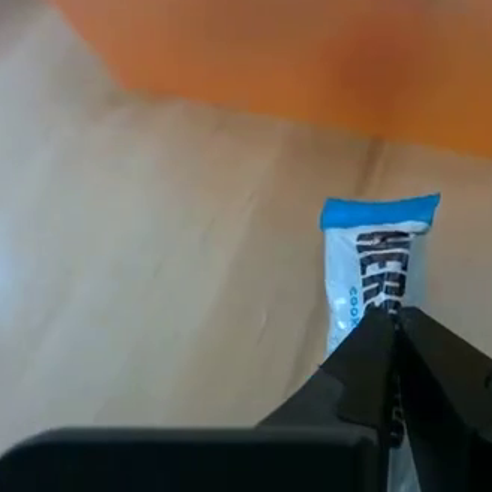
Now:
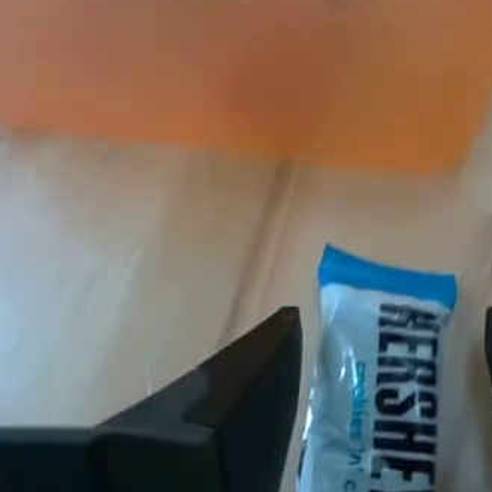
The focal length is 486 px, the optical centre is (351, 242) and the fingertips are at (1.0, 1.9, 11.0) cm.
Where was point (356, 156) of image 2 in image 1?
[440, 138]
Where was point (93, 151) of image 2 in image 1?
[207, 117]
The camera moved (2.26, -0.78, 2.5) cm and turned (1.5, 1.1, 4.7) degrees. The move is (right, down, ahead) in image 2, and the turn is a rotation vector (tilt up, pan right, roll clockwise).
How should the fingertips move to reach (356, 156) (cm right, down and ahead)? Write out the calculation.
Same point in image 1: (440, 138)
Lens distortion: small
Corrected for the turn = (440, 138) rotated by (-1.5, -1.1, -4.7) degrees = (422, 145)
Disparity in x = 422 - 356 = 66 px
Pixels from centre = 422 - 351 = 71 px
Depth = (focal length × move right - pixels from centre × move ahead) / disparity = (486 × 2.26 - 71 × 2.5) / 66 = (1098.36 - 177.5) / 66 = 920.86 / 66 = 14.0 cm
Right of the camera = (x - centre x) × depth / focal length = (356 - 351) × 14.0 / 486 = 0.1 cm
Down from the camera = (y - centre y) × depth / focal length = (156 - 242) × 14.0 / 486 = -2.5 cm
Offset = (right, down, depth) - fingertips = (0.1, -2.5, 14.0) - (1.0, 1.9, 11.0) = (-0.9, -4.4, 3.0) cm
If I closed now, would that point be between the fingertips? no
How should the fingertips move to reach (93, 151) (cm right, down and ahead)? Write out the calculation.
Same point in image 1: (207, 117)
Lens distortion: small
Corrected for the turn = (207, 117) rotated by (-1.5, -1.1, -4.7) degrees = (188, 142)
Disparity in x = 188 - 93 = 95 px
Pixels from centre = 188 - 351 = -163 px
Depth = (focal length × move right - pixels from centre × move ahead) / disparity = (486 × 2.26 - (-163) × 2.5) / 95 = (1098.36 - (-407.5)) / 95 = 1505.86 / 95 = 15.9 cm
Right of the camera = (x - centre x) × depth / focal length = (93 - 351) × 15.9 / 486 = -8.4 cm
Down from the camera = (y - centre y) × depth / focal length = (151 - 242) × 15.9 / 486 = -3.0 cm
Offset = (right, down, depth) - fingertips = (-8.4, -3.0, 15.9) - (1.0, 1.9, 11.0) = (-9.4, -4.9, 4.9) cm
If I closed now, would that point be between the fingertips? no
